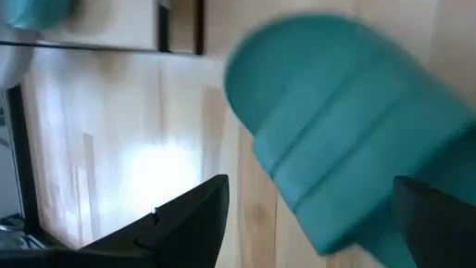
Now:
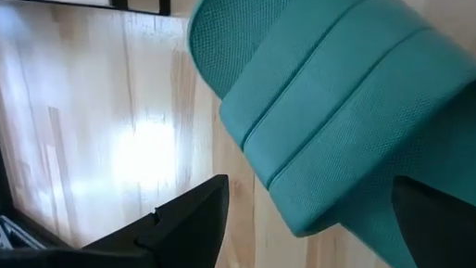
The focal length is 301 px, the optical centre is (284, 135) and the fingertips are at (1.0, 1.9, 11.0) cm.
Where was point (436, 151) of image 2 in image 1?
[441, 184]
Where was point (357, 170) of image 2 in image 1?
[373, 198]
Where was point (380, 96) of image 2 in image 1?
[390, 138]
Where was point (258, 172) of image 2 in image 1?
[286, 198]
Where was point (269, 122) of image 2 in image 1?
[295, 156]
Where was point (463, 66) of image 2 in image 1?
[461, 114]
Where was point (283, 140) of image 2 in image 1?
[308, 171]
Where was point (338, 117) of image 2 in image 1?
[356, 153]
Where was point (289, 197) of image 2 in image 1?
[313, 219]
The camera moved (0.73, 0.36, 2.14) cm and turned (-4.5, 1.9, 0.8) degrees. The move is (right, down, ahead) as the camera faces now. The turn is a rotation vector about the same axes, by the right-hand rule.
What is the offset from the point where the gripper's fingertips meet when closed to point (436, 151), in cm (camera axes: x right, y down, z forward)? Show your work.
In image 1: (441, 184)
Lens distortion: small
With the camera's turn undone = (441, 184) rotated by (4.5, -1.9, -0.8) degrees = (428, 157)
Parallax in x = 428 - 436 = -8 px, too small to triangulate
Depth ≈ 12.6 cm
Right of the camera = (x - centre x) · depth / focal length = (436 - 284) · 12.6 / 301 = 6.4 cm
Down from the camera = (y - centre y) · depth / focal length = (151 - 135) · 12.6 / 301 = 0.7 cm
From the fingertips = (right, down, depth) - fingertips = (6.4, 0.7, 12.6) - (1.0, 1.9, 11.0) = (5.4, -1.2, 1.6) cm
Between the fingers? no
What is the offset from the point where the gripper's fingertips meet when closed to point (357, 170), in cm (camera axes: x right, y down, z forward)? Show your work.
In image 1: (373, 198)
Lens distortion: small
With the camera's turn undone = (373, 198) rotated by (4.5, -1.9, -0.8) degrees = (362, 172)
Parallax in x = 362 - 357 = 5 px, too small to triangulate
Depth ≈ 10.7 cm
Right of the camera = (x - centre x) · depth / focal length = (357 - 284) · 10.7 / 301 = 2.6 cm
Down from the camera = (y - centre y) · depth / focal length = (170 - 135) · 10.7 / 301 = 1.2 cm
From the fingertips = (right, down, depth) - fingertips = (2.6, 1.2, 10.7) - (1.0, 1.9, 11.0) = (1.6, -0.7, -0.3) cm
Between the fingers? yes
